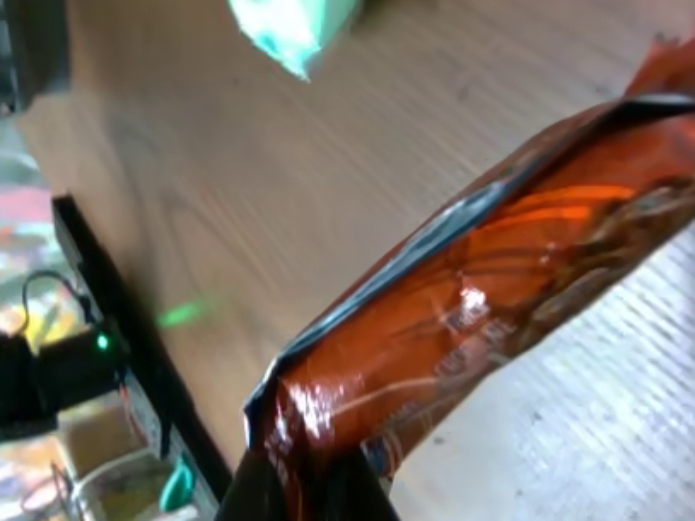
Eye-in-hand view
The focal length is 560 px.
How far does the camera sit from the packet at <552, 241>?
8.1 cm
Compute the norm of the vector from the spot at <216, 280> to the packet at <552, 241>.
27.3 cm
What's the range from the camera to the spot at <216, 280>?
33.1 cm
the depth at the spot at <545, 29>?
13.5 cm
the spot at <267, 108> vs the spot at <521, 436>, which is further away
the spot at <267, 108>
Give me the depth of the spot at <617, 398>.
14.8 cm
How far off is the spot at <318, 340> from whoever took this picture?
8.5 cm
